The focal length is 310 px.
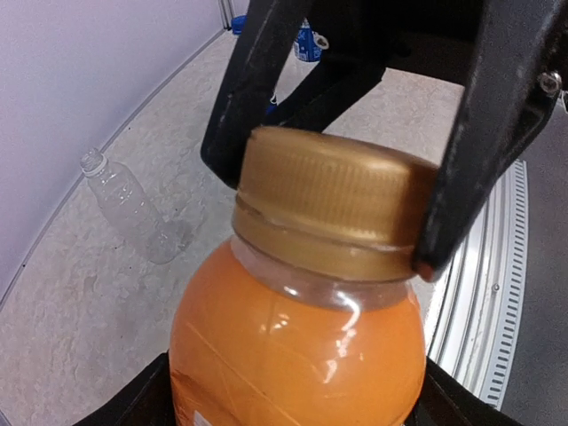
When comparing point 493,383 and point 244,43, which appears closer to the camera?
point 244,43

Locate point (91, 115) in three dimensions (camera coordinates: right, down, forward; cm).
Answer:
(-42.4, -21.5, 57.6)

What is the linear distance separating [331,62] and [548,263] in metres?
0.51

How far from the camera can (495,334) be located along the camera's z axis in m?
0.34

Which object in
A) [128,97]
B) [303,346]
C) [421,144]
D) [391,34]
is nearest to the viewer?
[303,346]

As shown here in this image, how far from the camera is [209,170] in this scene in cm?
53.6

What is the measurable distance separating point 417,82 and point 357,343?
70.6cm

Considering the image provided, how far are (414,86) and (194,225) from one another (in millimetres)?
537

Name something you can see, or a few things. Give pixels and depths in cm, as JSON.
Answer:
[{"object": "orange bottle", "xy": [292, 355], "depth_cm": 5.5}, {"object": "gold cap", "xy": [333, 191], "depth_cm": 5.3}]

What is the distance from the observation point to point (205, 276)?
0.221ft

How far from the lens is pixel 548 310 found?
0.34 metres

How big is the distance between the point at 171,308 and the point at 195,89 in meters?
0.51

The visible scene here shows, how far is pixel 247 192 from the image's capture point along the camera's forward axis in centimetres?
6.5

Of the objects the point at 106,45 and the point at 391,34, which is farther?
the point at 106,45

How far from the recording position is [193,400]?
62 mm

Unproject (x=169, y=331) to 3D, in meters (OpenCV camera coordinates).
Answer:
(-0.161, 0.164, 0.395)

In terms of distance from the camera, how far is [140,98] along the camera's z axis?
689 millimetres

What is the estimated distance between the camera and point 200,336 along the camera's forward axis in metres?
0.06
